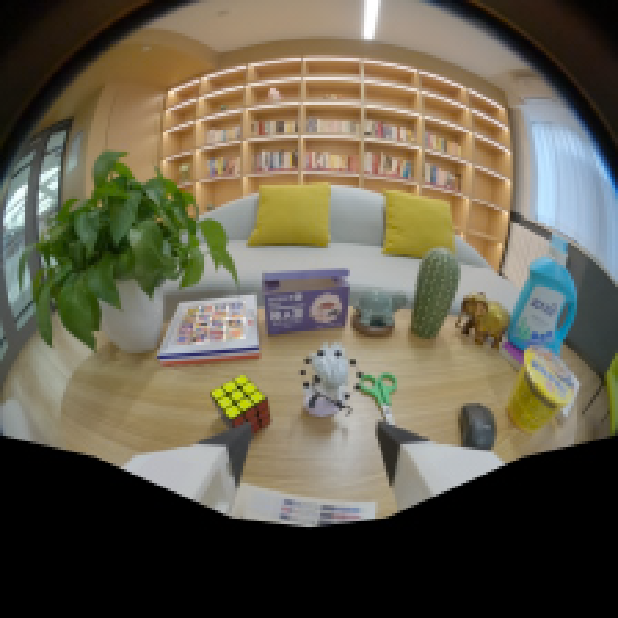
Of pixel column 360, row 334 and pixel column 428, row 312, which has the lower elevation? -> It's pixel column 360, row 334.
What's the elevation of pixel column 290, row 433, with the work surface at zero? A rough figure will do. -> Its height is 0 millimeters.
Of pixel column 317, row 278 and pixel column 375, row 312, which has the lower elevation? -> It's pixel column 375, row 312.
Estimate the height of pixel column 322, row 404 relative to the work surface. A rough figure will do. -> Its height is 22 millimeters.
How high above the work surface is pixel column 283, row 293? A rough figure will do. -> It's 95 millimeters up.
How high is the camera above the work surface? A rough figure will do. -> It's 295 millimeters up.
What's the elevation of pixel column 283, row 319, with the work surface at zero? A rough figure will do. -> Its height is 38 millimeters.
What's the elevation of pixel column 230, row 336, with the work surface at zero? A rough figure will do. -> Its height is 29 millimeters.
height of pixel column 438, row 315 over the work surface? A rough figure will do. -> It's 69 millimeters up.
